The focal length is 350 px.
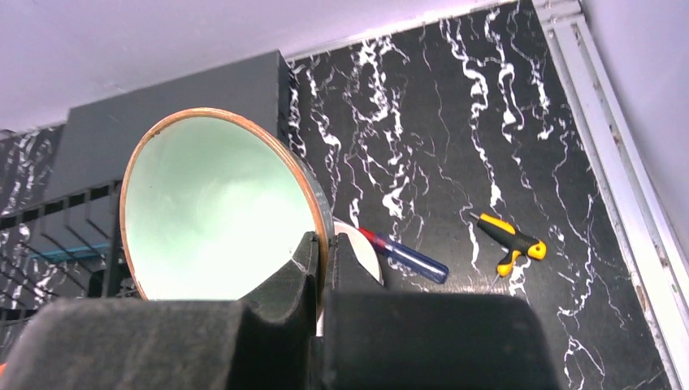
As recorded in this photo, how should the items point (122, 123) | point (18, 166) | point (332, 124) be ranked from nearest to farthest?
point (332, 124) < point (122, 123) < point (18, 166)

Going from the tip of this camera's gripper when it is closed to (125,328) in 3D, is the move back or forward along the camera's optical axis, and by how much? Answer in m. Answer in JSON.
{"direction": "back", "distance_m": 0.117}

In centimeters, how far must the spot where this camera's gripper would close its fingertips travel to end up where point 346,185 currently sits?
34.4

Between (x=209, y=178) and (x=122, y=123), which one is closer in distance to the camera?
(x=209, y=178)

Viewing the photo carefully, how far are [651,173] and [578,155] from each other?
8.3 cm

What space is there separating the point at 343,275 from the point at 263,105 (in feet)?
1.57

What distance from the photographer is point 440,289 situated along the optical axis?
1.345 ft

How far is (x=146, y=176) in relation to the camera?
0.572 ft

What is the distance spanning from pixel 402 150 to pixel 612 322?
30.1 cm

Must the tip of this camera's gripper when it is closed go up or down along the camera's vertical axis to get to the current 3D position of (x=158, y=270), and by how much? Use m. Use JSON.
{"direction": "down", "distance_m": 0.020}

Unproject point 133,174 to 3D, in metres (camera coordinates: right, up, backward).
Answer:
(-0.103, 0.012, -0.171)

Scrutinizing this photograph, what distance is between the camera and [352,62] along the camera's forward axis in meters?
0.57

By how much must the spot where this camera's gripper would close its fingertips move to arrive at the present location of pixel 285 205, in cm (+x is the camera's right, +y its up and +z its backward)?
(-2.2, 1.4, -2.6)

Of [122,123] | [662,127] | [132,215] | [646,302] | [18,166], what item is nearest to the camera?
[132,215]

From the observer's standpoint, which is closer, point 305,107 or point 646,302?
point 646,302

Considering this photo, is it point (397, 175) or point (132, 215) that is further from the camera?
point (397, 175)

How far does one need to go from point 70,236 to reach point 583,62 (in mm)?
798

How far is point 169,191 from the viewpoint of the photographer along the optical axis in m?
0.18

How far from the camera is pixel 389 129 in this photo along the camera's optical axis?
19.84 inches

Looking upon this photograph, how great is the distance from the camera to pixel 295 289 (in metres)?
0.08

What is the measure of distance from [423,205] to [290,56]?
36.2 centimetres

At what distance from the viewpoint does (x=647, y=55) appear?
39.1cm

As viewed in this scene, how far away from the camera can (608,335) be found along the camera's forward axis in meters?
0.35

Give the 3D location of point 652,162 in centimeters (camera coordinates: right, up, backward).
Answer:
(35.7, 4.2, -40.5)

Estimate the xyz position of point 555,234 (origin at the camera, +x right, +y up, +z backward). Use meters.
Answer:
(0.237, -0.040, -0.394)

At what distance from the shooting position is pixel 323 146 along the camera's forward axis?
526 mm

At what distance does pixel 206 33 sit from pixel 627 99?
2.026 ft
